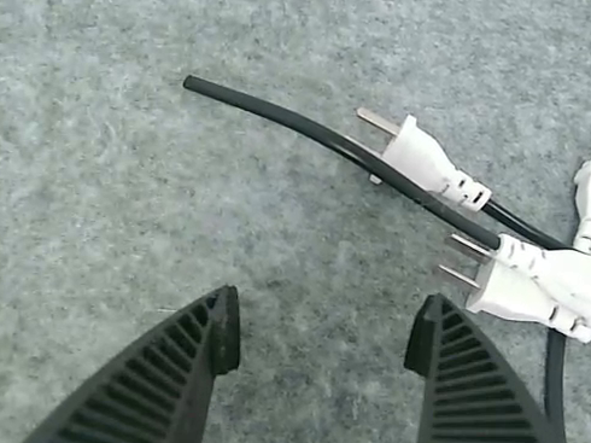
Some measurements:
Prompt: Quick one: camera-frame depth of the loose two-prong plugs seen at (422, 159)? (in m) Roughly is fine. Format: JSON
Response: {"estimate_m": 0.18}

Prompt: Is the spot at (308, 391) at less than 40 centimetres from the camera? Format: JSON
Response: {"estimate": true}

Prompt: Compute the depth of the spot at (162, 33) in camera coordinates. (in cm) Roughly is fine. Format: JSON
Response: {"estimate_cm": 21}

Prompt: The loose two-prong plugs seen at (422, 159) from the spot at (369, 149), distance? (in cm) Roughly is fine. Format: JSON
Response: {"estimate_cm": 2}

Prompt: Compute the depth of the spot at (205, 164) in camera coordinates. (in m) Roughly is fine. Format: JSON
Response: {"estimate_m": 0.19}

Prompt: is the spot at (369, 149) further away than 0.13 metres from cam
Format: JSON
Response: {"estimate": true}

